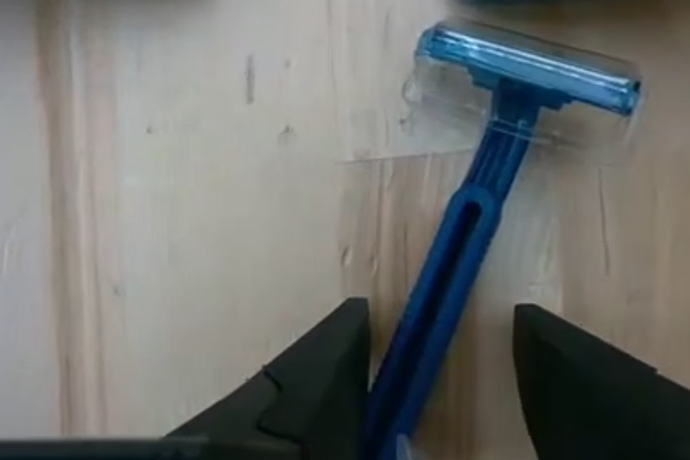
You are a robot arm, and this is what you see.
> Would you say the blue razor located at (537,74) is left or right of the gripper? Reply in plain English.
Right, as far as I can tell.
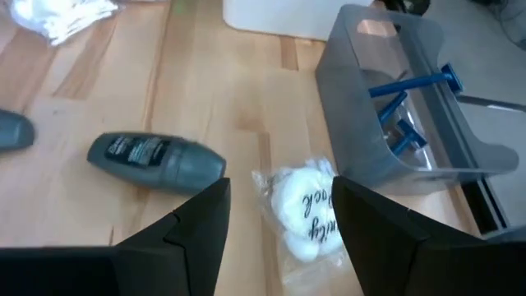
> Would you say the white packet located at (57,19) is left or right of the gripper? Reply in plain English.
Left, as far as I can tell.
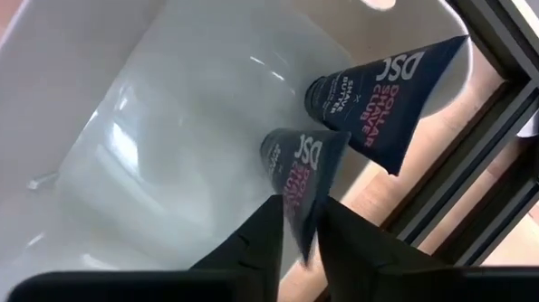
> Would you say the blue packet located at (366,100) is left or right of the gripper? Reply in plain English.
Right, as far as I can tell.
